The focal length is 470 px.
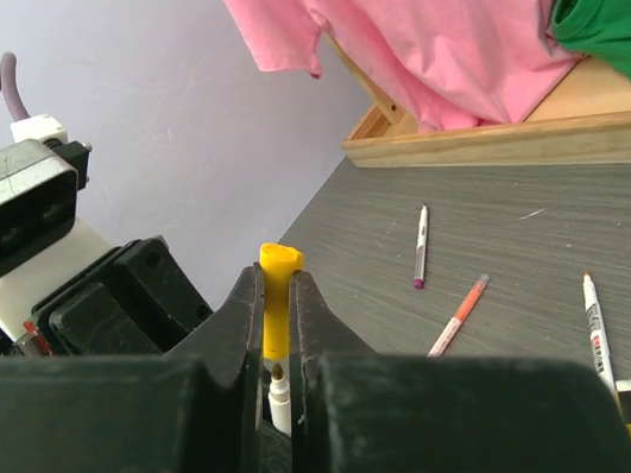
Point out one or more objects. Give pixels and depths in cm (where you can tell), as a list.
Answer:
- yellow pen cap (281, 290)
- orange pen (459, 316): 45.9 cm
- magenta-tipped pen (421, 245): 56.0 cm

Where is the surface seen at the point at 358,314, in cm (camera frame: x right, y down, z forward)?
(5.0, 9.3, 56.6)

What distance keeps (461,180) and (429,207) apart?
5.2cm

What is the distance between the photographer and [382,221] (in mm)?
656

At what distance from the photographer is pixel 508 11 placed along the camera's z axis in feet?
1.809

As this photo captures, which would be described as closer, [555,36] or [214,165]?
[555,36]

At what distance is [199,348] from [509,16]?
601 millimetres

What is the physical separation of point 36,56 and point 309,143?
46.8 centimetres

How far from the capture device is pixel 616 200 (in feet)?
1.433

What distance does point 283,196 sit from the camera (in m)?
0.868

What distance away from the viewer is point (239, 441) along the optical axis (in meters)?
0.064

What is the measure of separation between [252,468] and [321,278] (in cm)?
58.0

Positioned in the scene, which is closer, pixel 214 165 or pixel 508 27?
pixel 508 27

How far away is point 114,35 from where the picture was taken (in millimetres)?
690

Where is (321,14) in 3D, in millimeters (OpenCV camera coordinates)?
(7, -253, 526)

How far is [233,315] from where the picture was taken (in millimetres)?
102

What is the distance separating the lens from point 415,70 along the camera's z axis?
0.569 metres

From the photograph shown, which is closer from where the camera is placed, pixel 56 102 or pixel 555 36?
pixel 555 36
